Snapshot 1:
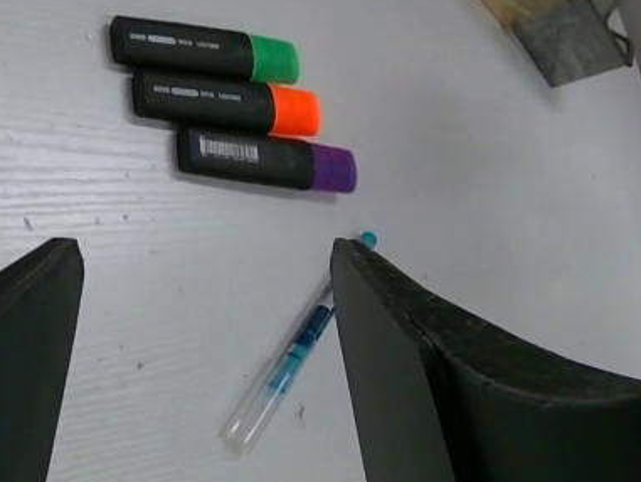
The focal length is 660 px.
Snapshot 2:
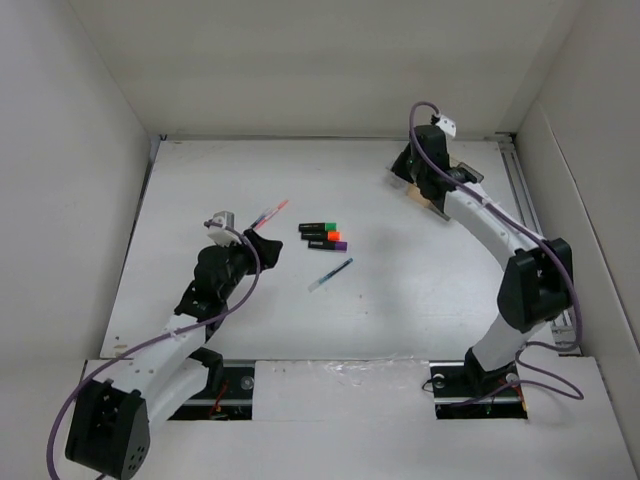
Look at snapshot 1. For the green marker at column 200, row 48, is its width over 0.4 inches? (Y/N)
Y
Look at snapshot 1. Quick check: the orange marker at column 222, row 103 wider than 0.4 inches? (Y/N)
Y
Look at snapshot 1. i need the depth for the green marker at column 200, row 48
about 12.6 inches
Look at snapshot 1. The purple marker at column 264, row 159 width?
about 0.9 inches
